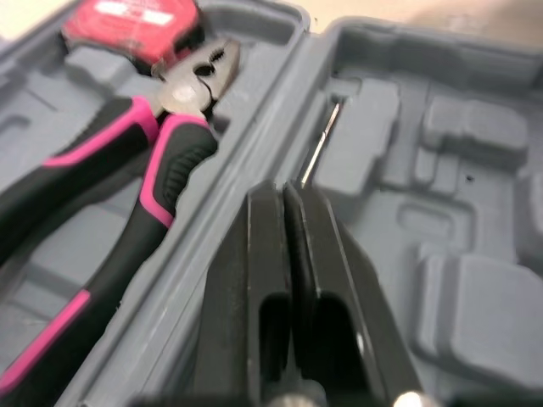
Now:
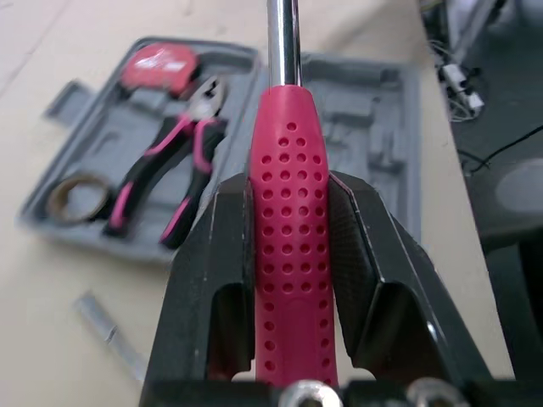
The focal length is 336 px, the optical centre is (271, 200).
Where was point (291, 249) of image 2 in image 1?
moved
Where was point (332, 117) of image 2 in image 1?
[439, 142]
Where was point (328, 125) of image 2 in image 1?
[431, 158]
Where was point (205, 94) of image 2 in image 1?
[198, 70]
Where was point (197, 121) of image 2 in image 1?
[168, 114]
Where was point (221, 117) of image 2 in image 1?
[216, 115]
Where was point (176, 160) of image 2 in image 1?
[113, 186]
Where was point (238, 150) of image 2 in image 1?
[237, 185]
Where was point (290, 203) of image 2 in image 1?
moved
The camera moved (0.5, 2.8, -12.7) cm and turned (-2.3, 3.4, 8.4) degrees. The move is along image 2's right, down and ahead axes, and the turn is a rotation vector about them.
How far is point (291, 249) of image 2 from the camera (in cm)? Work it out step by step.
In image 1: it moved, so can't triangulate
Depth ≈ 8.3 cm
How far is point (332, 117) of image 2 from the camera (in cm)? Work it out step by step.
In image 1: (439, 142)
Lens distortion: small
With the camera's turn undone = (439, 142) rotated by (2.3, -3.4, -8.4) degrees = (405, 108)
Disparity in x = 405 - 332 = 73 px
Pixels from centre = 405 - 271 = 134 px
Depth = (focal length × move right - pixels from centre × move ahead) / disparity = (336 × 0.5 - 134 × (-12.7)) / 73 = (168 - (-1701.8)) / 73 = 1869.8 / 73 = 25.6 cm
